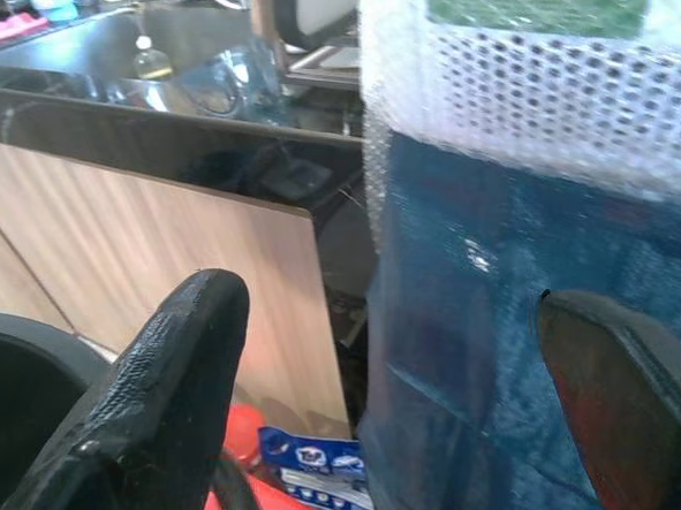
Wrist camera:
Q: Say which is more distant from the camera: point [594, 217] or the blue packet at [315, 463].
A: The blue packet at [315, 463], I'd say.
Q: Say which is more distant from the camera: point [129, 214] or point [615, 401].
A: Point [129, 214], I'd say.
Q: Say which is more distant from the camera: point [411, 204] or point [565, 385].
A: Point [411, 204], I'd say.
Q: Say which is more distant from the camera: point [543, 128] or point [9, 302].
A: Point [9, 302], I'd say.
